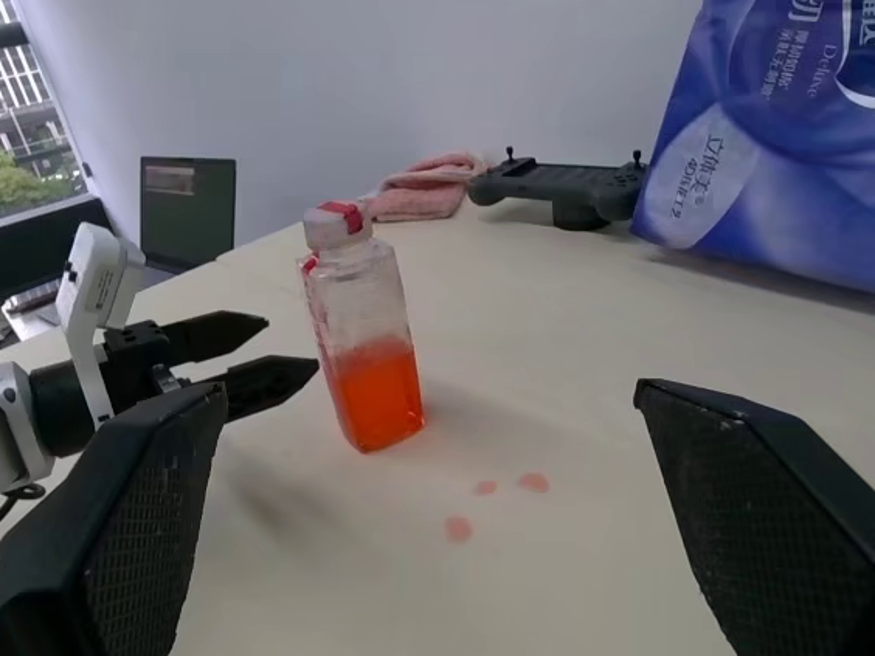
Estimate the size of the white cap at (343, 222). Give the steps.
Real size ≈ 3.7 cm
Endpoints: (304, 230), (370, 217)
Size in pixels = √((370 − 304)² + (230 − 217)²) = 67 px
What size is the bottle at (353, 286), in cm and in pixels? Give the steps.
Real size ≈ 16.0 cm
Endpoints: (334, 202), (389, 444)
Size in pixels = √((389 − 334)² + (444 − 202)²) = 248 px
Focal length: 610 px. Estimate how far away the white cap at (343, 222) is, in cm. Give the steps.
Depth = focal length × real size / size in pixels = 610 × 3.7 / 67 = 33.7 cm
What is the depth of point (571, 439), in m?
0.381
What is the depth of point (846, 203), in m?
0.423
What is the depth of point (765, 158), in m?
0.463
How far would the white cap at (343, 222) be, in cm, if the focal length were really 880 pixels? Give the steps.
Depth = focal length × real size / size in pixels = 880 × 3.7 / 67 = 48.6 cm
